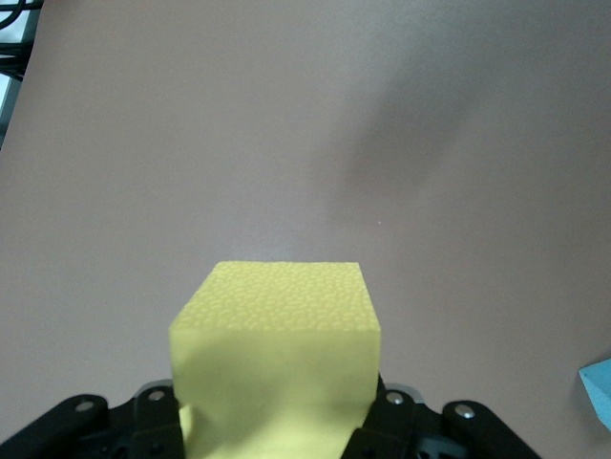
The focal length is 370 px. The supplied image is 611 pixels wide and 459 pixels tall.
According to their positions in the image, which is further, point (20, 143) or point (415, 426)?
point (20, 143)

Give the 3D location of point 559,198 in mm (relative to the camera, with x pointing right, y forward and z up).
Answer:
(226, 330, 32)

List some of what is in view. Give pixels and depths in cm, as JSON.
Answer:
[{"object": "yellow block", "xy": [277, 354], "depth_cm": 10.4}]

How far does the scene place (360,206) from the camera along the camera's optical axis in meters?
0.35

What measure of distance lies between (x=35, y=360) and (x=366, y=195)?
41.4 centimetres

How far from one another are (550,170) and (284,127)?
0.24 metres

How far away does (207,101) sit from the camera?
343mm

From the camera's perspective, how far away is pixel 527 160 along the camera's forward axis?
0.33 meters

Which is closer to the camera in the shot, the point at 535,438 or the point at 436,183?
the point at 436,183

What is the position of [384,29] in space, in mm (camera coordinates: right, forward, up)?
(65, 316, 176)

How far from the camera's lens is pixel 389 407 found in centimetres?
10.9

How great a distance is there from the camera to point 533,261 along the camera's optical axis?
1.127 ft

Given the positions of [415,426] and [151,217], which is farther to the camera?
[151,217]

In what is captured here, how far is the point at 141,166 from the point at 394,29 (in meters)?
0.27

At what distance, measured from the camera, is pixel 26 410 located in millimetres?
435

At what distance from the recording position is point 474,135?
0.33 metres

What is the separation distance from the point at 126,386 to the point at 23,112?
30.6 cm

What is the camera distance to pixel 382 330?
37.2 centimetres
